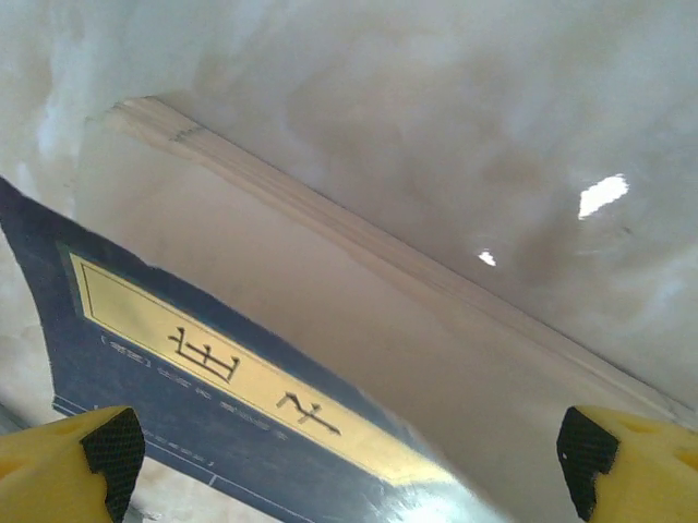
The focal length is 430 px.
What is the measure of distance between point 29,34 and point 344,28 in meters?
0.083

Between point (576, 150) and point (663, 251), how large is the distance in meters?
0.037

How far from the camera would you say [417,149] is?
0.108 meters

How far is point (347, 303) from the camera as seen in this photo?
0.418 ft

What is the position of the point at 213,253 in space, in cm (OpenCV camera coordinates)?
(-4.0, -0.4, 12.8)

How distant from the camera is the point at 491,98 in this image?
0.329 ft

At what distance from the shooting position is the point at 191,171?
117mm

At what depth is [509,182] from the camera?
0.355ft

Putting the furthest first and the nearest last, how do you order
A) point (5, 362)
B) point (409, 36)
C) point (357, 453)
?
point (5, 362) > point (357, 453) > point (409, 36)

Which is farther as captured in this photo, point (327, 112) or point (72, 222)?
point (72, 222)

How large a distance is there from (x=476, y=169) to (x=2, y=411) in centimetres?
21.3

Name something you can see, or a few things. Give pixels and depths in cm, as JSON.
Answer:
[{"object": "navy book", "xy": [165, 437], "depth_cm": 16.3}]

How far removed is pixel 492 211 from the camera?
11.2cm

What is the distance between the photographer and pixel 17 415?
185 mm

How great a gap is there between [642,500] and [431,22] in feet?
0.330

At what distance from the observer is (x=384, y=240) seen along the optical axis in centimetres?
12.0

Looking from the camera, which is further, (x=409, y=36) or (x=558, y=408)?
(x=558, y=408)

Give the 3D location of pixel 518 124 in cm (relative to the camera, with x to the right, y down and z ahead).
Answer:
(4.0, -3.4, 10.2)
